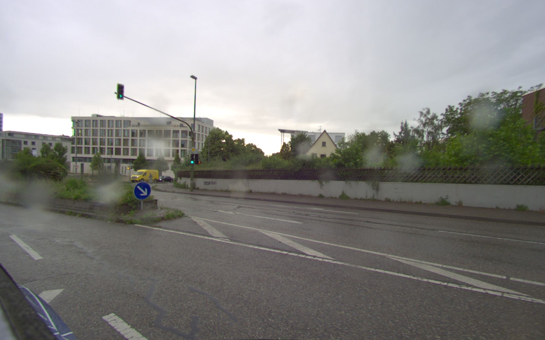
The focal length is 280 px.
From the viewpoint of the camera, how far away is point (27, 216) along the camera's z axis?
1012cm

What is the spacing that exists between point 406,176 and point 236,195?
10.7 m

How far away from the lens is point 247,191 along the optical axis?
2092 centimetres

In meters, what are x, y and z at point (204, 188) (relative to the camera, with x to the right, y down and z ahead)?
(-5.57, 1.67, 24.87)

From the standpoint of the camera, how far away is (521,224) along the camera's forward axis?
860 centimetres

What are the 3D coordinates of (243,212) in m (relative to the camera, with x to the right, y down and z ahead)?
(-0.99, 1.67, 11.15)

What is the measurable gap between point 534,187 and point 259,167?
17.0 metres

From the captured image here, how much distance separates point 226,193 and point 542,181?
708 inches

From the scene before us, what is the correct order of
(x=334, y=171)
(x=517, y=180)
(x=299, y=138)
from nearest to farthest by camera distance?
(x=517, y=180)
(x=334, y=171)
(x=299, y=138)

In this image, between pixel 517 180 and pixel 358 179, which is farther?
pixel 358 179

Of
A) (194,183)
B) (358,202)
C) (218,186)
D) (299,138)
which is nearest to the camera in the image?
(358,202)

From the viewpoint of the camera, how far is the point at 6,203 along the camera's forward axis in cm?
1373

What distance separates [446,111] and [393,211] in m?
45.5

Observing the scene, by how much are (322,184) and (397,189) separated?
4.22 m

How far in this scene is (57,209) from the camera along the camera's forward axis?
423 inches

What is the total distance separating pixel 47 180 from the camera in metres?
15.2

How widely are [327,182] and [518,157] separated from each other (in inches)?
328

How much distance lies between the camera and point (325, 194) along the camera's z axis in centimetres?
1635

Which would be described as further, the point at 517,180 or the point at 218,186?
the point at 218,186

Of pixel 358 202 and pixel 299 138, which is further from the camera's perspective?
pixel 299 138

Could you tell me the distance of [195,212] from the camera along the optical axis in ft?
34.8

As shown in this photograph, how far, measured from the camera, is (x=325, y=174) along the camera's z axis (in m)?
16.6

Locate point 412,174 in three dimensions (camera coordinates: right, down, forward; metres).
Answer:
(6.74, 0.24, 13.23)
